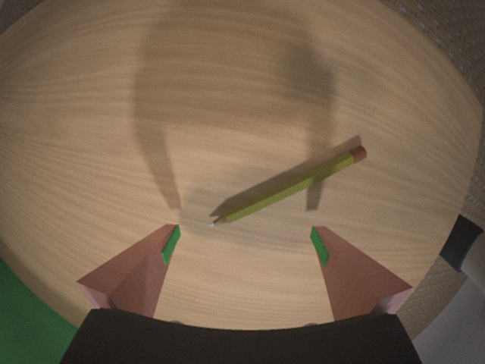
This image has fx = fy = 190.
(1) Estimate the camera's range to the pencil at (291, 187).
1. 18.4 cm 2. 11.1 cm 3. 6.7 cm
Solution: 2
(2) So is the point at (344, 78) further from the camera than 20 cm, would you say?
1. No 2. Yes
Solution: 1
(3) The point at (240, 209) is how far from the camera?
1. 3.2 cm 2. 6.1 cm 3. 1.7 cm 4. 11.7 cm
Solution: 4
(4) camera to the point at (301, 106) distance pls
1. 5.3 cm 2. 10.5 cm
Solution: 2
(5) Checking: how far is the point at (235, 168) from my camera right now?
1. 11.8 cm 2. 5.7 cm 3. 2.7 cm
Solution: 1
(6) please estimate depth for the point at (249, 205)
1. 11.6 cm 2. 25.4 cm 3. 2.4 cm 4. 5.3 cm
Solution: 1
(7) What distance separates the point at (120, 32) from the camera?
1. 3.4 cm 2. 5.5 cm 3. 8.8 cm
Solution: 3
